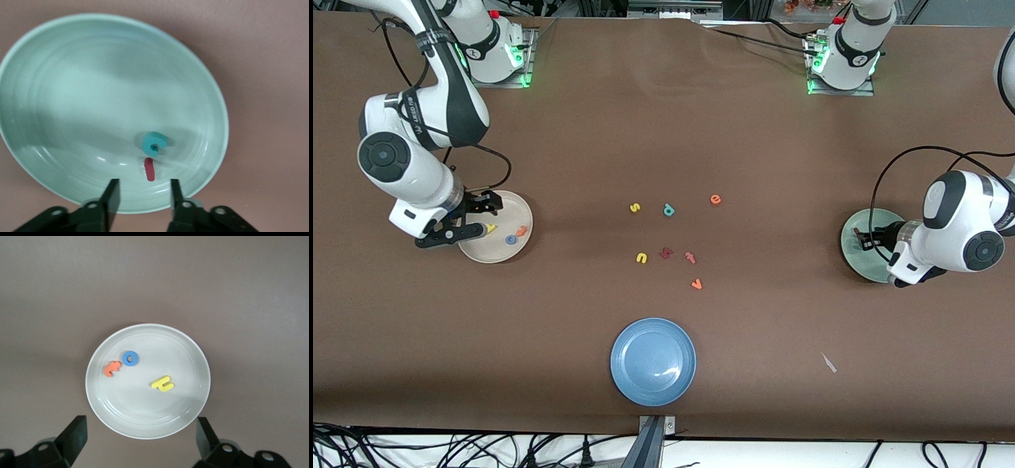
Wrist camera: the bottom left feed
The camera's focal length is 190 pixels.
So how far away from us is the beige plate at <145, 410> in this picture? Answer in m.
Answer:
0.330
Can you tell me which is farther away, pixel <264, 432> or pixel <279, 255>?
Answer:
pixel <264, 432>
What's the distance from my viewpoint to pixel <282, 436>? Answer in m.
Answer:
0.363
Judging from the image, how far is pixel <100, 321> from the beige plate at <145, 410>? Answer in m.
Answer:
0.169
